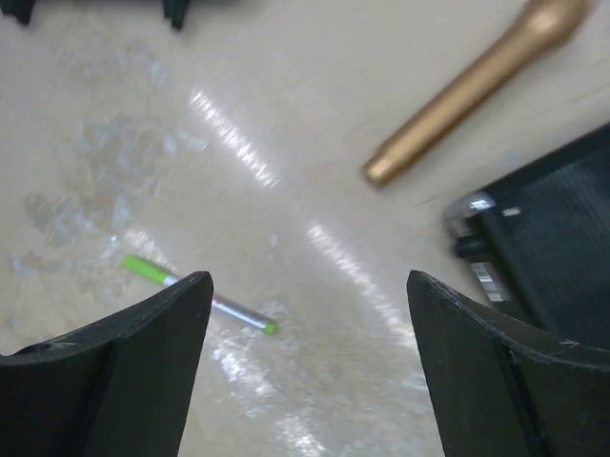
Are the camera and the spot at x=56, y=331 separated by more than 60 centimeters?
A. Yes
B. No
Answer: B
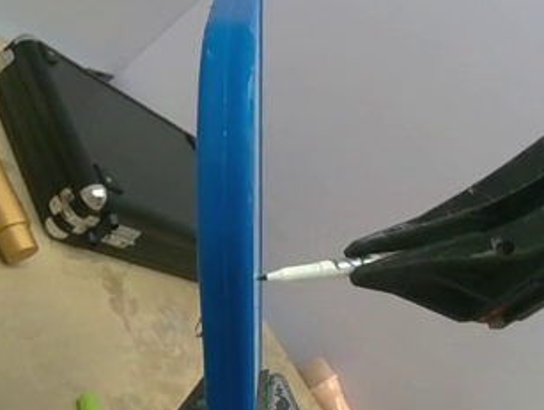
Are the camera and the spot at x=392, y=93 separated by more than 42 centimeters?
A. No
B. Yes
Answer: B
